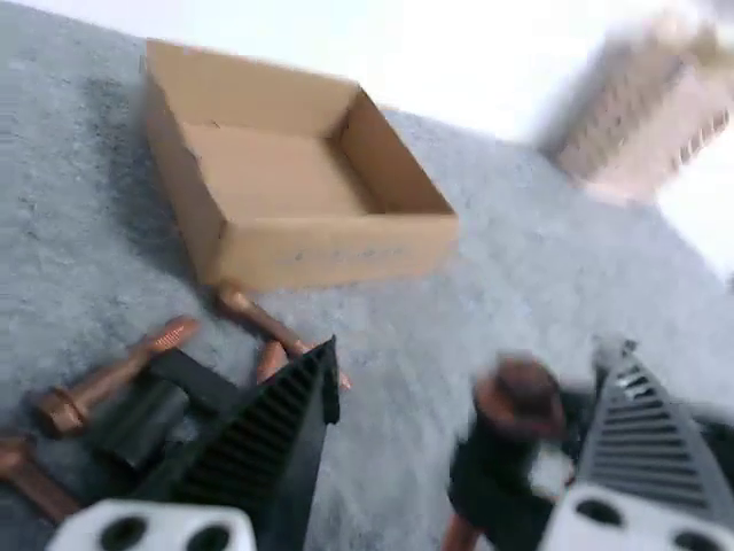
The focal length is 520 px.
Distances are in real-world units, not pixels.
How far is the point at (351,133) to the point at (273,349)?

0.217 m

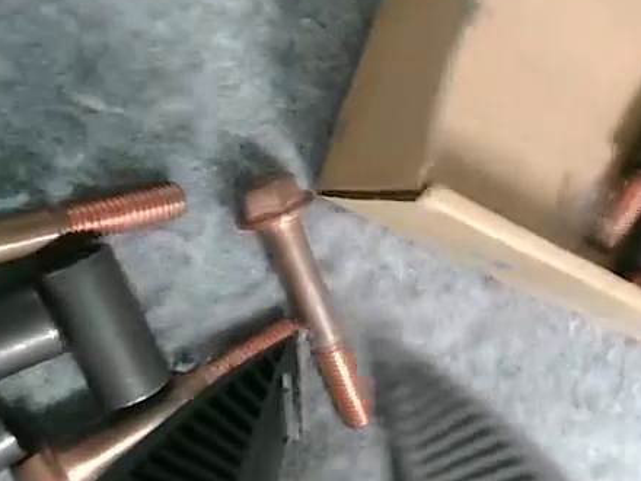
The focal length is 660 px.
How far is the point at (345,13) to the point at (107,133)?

0.073 m

